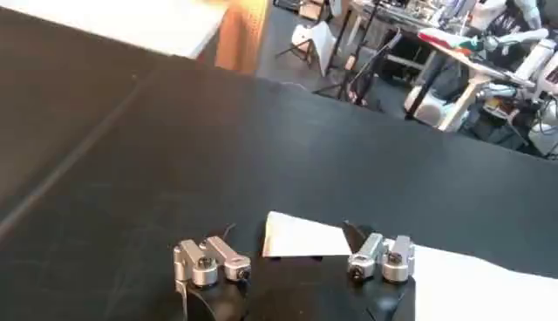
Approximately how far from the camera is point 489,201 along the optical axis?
40.9 centimetres

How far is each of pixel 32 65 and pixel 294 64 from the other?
321.4 cm

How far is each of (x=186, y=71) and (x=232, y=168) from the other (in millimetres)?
243

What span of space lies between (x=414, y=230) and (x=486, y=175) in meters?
0.252

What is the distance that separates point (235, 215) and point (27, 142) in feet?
0.673

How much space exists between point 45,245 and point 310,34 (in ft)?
10.801

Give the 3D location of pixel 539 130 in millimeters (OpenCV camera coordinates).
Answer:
(1625, -187, 1773)

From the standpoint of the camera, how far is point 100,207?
0.233 m

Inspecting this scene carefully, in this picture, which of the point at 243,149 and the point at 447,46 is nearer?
the point at 243,149

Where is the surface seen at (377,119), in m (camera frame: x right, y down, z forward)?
(0.188, -0.077, 0.534)

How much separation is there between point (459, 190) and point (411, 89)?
12.738 feet

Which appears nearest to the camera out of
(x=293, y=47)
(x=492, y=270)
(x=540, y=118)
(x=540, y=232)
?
(x=492, y=270)

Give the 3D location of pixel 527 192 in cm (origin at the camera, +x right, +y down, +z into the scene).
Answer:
(40.8, 5.2, 46.6)

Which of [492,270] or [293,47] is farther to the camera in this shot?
[293,47]

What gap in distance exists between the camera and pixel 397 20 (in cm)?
240.5

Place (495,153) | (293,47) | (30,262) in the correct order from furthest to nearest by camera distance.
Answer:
(293,47) > (495,153) > (30,262)

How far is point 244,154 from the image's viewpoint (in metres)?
0.341

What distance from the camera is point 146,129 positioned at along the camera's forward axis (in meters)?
0.329

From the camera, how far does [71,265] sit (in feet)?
0.629

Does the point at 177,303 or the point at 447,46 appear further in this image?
the point at 447,46

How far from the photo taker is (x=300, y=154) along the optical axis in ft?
1.225

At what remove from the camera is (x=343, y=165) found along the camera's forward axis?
382mm

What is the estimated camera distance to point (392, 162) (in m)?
0.424
